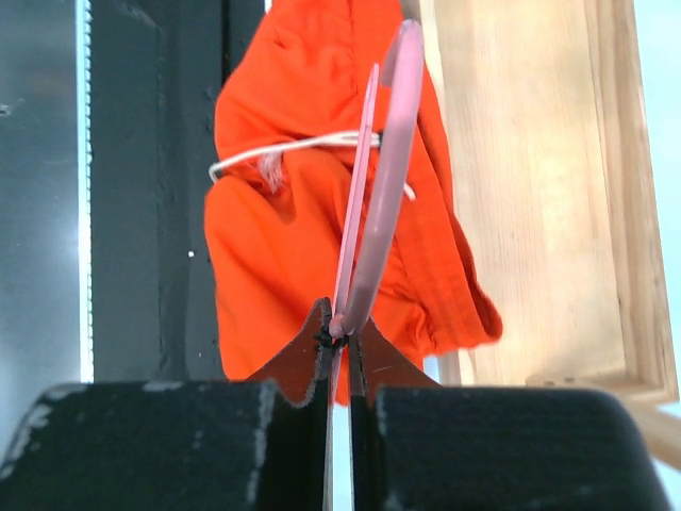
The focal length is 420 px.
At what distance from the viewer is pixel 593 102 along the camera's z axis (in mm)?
468

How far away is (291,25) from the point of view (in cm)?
37.3

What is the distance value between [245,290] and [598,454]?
1.084ft

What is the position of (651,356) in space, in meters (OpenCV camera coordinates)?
(0.320, 0.102, 0.430)

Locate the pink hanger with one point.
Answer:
(385, 149)

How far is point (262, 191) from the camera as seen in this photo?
14.74 inches

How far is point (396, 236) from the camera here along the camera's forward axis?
1.128 feet

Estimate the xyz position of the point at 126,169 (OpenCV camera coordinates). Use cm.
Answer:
(-20.1, -8.1, 37.9)

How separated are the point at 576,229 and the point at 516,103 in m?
0.153

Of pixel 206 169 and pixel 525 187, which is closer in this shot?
pixel 206 169

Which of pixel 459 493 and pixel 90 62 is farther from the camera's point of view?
pixel 90 62

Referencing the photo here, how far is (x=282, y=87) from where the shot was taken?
37.4cm

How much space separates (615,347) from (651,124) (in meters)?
0.266

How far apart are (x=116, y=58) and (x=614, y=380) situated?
1.969 ft

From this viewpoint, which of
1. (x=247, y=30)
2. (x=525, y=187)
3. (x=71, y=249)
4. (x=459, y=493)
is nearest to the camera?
(x=459, y=493)

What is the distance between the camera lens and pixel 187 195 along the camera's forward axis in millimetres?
389

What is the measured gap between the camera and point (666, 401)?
414 mm

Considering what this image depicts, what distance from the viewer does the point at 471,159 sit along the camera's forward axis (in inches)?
17.33
